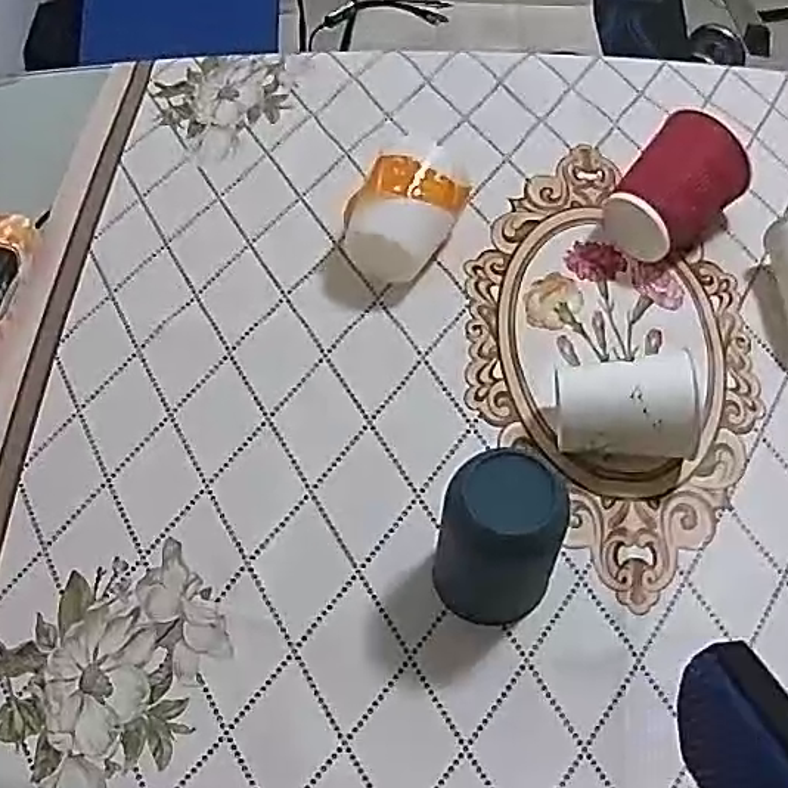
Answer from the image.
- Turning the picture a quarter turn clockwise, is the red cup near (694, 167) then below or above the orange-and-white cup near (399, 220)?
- Below
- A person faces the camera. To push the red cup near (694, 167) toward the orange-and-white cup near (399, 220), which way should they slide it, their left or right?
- Right
